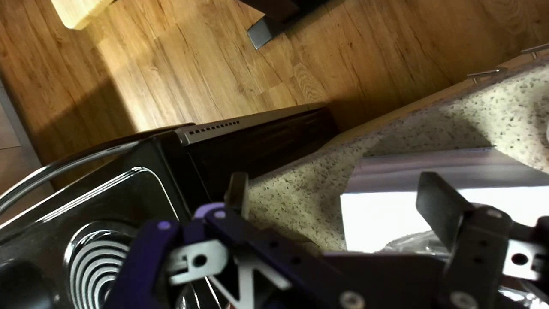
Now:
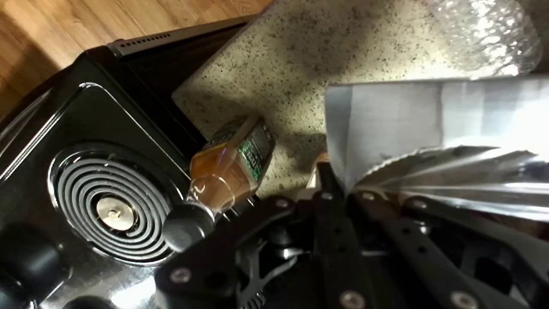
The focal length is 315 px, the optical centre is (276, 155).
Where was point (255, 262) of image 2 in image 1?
on the gripper
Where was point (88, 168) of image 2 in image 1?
[111, 251]
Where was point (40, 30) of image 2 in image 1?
[120, 69]
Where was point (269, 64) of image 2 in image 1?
hidden
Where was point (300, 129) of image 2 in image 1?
hidden
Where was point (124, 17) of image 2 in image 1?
[196, 75]
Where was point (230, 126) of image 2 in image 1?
hidden
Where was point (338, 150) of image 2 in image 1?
moved
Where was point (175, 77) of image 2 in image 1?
[232, 170]
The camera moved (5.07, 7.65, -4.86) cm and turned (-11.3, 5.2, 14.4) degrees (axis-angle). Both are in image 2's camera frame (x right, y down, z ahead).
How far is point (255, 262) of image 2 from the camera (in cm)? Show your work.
Same point in image 1: it moves with the camera, so can't triangulate
Estimated depth ≈ 10.6 cm
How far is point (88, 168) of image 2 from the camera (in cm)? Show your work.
Same point in image 1: (111, 251)
Lens distortion: small
With the camera's turn undone = (111, 251) rotated by (11.3, -5.2, -14.4) degrees = (105, 230)
Shift in y = 230 - 168 = 62 px
Pixels from centre = 230 - 155 = 75 px
Depth = (focal length * move down - pixels from centre * move ahead) / shift = (315 * 7.65 - 75 * (-4.86)) / 62 = (2409.75 - (-364.5)) / 62 = 2774.25 / 62 = 44.7 cm
